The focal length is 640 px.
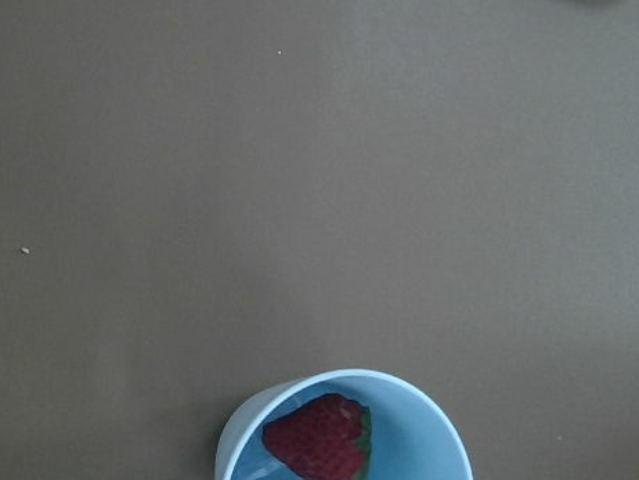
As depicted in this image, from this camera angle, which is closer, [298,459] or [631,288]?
[298,459]

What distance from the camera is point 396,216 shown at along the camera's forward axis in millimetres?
290

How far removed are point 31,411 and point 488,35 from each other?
26.4cm

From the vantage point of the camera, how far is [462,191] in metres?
0.301

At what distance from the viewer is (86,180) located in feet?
0.834

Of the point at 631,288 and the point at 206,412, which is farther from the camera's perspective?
the point at 631,288

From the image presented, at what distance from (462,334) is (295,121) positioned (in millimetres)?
121

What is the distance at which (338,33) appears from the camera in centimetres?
29.6

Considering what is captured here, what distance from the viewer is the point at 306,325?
0.270 m

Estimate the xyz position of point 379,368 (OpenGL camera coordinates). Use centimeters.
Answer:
(2.6, -5.5, -27.6)

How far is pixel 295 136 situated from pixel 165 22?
0.072 metres

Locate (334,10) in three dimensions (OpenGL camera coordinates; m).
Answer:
(0.007, 0.105, -0.297)

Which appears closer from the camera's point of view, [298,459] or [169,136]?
[298,459]

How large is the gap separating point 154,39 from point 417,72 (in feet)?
0.393

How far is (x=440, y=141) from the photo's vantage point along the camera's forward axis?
30.2cm

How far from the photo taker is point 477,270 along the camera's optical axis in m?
0.297

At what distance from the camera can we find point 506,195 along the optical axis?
30.7 centimetres

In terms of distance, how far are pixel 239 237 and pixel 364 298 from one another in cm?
6.0

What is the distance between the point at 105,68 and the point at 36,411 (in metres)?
0.139

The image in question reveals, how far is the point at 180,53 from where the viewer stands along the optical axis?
274 millimetres

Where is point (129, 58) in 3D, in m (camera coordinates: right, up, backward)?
(-0.079, 0.075, -0.267)

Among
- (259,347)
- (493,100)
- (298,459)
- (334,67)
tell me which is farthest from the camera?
(493,100)

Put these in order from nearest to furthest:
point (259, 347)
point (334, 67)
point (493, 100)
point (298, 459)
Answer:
1. point (298, 459)
2. point (259, 347)
3. point (334, 67)
4. point (493, 100)
